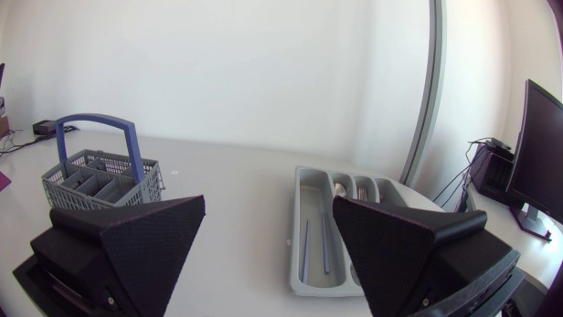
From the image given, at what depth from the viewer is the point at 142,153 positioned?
1.980 feet

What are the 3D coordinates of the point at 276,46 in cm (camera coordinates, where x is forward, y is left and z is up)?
(68.0, 1.5, 40.9)

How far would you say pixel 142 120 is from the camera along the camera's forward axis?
2.408ft

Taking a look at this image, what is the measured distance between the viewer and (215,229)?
367 mm

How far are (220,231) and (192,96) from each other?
0.569 metres

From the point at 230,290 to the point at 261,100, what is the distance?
0.652 meters

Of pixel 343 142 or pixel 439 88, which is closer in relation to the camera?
pixel 439 88

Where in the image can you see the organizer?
[302, 190]

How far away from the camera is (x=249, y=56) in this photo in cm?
68.6

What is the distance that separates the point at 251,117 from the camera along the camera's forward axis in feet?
2.550

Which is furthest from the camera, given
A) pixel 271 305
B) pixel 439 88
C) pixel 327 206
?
pixel 439 88

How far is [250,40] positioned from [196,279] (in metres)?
0.736

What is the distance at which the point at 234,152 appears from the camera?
73.6 cm

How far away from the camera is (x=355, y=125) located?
823 mm

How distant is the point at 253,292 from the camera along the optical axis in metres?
0.254

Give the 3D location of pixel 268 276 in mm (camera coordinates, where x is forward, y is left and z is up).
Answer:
(288, 19, -185)

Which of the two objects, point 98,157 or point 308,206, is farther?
point 308,206

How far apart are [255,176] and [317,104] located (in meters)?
0.386
